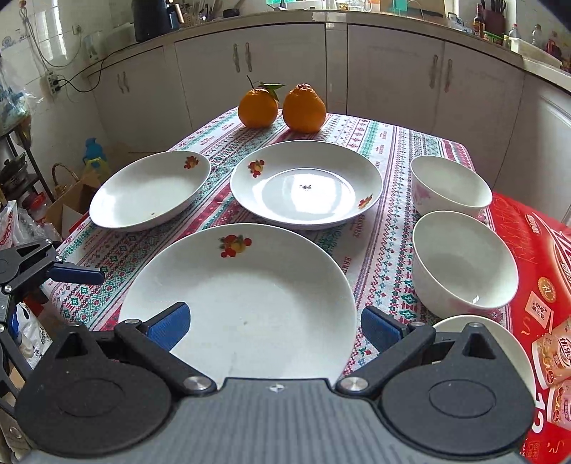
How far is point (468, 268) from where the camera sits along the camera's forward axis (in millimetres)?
208

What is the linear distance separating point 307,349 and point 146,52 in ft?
5.199

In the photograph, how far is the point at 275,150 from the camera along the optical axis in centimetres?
36.1

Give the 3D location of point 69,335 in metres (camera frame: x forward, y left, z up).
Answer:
(0.069, 0.073, -0.032)

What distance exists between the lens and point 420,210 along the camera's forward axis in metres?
0.272

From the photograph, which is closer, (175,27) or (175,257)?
(175,257)

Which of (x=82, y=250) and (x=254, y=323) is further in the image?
(x=82, y=250)

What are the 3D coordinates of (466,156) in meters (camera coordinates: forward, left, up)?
(0.398, -0.368, 0.171)

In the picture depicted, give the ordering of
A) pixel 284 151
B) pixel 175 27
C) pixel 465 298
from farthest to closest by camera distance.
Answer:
pixel 175 27, pixel 284 151, pixel 465 298

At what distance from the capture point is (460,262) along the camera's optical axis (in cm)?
21.4

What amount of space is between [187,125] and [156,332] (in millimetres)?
1489

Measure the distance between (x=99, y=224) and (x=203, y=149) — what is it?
0.811 ft

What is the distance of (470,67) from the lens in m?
0.630

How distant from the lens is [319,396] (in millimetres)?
51

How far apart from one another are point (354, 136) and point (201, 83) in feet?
3.399

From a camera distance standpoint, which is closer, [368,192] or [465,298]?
[465,298]

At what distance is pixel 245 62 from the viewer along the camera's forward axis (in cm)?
97.9

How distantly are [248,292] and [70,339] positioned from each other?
17.2 cm

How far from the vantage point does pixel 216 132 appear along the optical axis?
0.497 metres

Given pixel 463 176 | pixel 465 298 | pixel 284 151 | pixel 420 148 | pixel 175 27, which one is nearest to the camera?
pixel 465 298

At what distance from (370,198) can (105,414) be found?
0.293 metres

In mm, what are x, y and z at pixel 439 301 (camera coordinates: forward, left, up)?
(169, -122, -42)

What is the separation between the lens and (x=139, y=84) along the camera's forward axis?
1199mm
